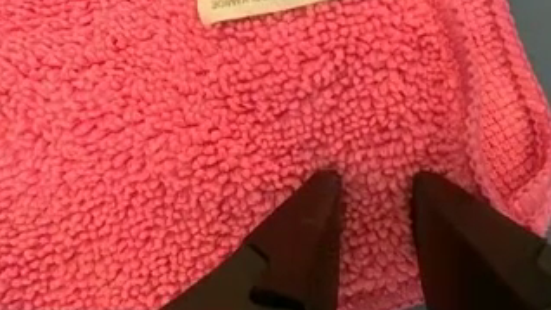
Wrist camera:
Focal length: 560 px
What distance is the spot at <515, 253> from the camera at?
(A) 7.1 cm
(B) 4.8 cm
(A) 7.1 cm
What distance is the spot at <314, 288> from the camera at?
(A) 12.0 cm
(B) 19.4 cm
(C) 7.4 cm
(C) 7.4 cm
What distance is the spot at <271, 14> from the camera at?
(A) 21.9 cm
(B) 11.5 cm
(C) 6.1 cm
(B) 11.5 cm
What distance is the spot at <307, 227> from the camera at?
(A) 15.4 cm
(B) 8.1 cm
(B) 8.1 cm
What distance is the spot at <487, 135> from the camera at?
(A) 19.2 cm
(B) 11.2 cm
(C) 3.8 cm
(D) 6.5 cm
(B) 11.2 cm
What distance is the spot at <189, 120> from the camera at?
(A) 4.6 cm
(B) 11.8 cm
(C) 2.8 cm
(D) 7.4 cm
(B) 11.8 cm
